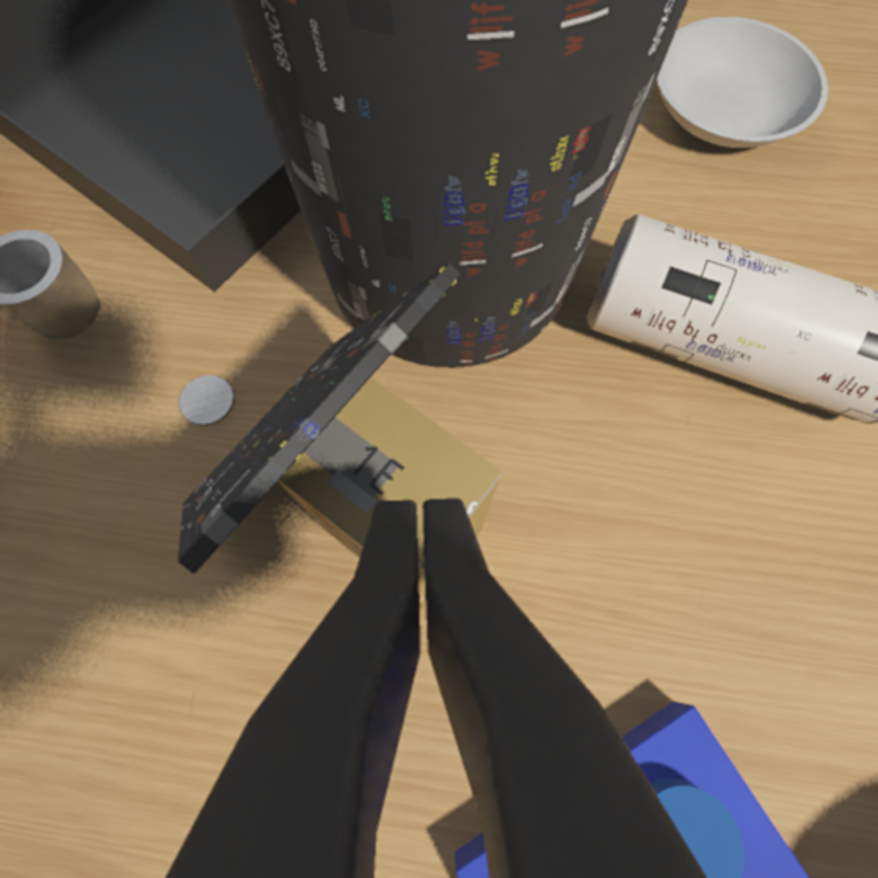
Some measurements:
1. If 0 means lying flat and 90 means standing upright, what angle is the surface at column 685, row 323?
61 deg
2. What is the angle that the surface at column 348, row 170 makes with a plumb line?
1 deg
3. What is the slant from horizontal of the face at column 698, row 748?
0 deg
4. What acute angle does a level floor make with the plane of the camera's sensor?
20 deg
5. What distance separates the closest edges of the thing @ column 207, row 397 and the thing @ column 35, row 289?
6 centimeters
